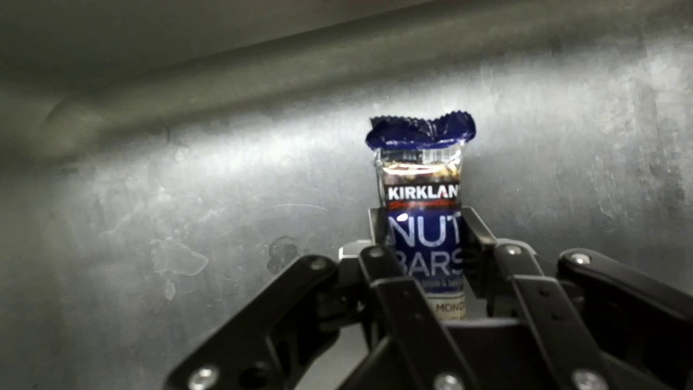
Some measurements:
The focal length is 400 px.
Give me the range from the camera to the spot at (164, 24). 160 millimeters
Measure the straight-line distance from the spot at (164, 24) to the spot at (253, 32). 38 millimeters
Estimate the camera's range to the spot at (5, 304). 193 millimeters
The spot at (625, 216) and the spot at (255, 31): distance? 211 millimeters
